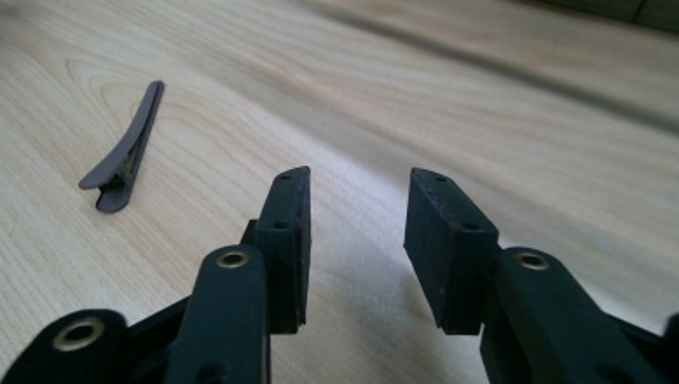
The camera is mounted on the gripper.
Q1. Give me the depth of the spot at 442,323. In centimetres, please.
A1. 7.7 cm or so.

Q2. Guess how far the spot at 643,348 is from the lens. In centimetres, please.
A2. Close to 5.9 cm.

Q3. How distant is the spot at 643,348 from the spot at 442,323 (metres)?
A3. It comes to 0.032 m.

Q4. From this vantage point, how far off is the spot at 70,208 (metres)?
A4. 0.150 m from the camera.

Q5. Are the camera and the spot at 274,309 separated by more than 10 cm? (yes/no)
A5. no

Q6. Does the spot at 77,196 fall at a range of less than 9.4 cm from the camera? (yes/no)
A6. no

